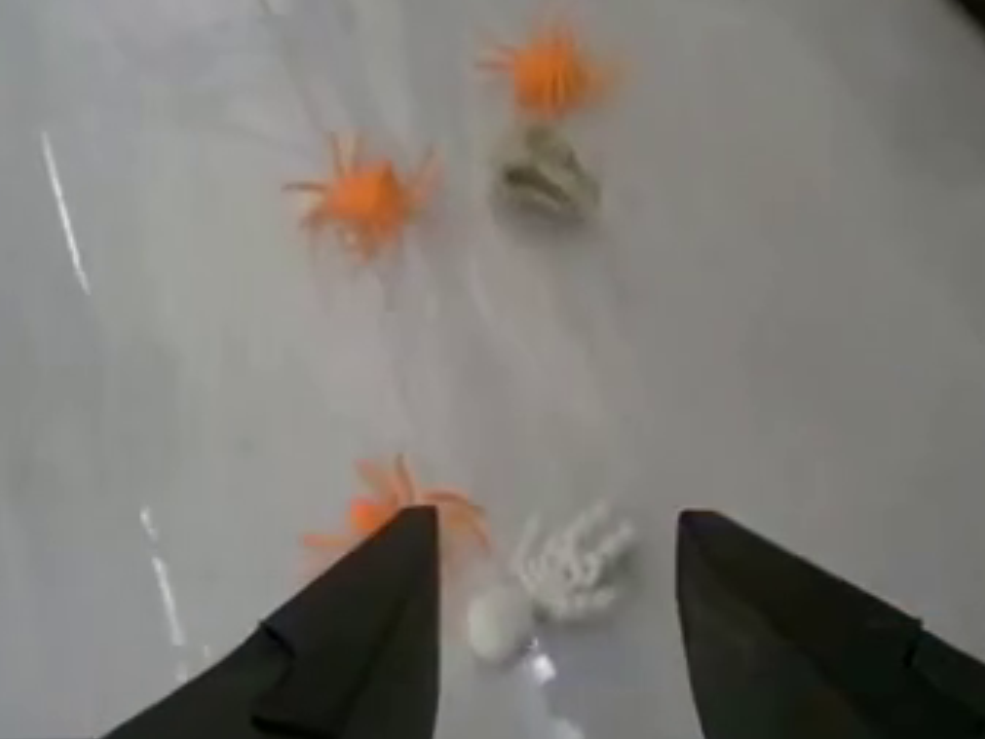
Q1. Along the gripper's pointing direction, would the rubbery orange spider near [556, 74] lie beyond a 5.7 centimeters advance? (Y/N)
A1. Y.

